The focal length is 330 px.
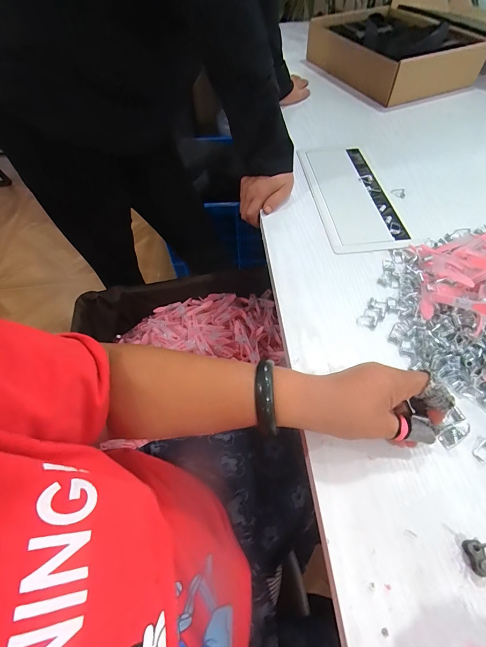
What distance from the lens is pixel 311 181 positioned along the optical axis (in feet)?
1.878

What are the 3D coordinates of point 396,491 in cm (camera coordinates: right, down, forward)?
(13.6, 14.9, 29.1)

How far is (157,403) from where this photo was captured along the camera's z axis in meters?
0.295

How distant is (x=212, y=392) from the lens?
29.4 cm

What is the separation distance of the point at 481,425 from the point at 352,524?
0.164m

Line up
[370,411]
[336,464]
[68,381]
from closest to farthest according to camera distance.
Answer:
[68,381]
[370,411]
[336,464]

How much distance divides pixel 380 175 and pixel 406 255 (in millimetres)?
204

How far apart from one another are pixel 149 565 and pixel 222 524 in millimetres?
152

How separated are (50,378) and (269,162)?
45.4 centimetres

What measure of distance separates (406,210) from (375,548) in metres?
0.468

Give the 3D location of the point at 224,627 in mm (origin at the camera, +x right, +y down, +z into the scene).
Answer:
(-16, 259, 279)

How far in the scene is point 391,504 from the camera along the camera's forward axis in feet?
0.936

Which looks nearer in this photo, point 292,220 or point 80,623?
point 80,623

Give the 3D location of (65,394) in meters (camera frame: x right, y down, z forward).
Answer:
(-0.126, 0.050, 0.233)

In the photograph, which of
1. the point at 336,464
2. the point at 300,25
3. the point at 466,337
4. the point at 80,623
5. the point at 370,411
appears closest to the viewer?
the point at 80,623

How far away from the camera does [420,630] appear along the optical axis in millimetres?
239

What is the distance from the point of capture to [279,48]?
637 mm

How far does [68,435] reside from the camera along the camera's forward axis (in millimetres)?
245

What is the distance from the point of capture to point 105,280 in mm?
1109

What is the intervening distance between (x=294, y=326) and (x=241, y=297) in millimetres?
528

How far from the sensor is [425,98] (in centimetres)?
75.0

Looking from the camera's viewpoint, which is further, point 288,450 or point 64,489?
point 288,450

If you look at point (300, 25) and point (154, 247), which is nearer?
point (300, 25)
